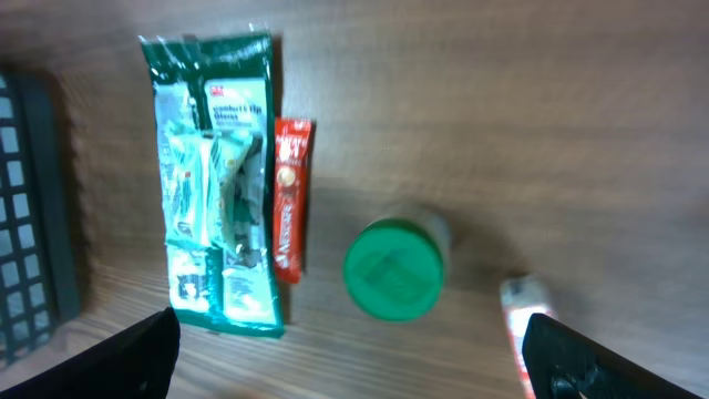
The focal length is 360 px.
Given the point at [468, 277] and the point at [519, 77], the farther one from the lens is the point at [468, 277].
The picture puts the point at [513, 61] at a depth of 26.0 centimetres.
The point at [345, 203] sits 32.4 centimetres from the camera.
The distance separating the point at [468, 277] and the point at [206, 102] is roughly 28.1 centimetres.
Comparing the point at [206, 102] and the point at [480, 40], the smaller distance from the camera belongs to the point at [480, 40].
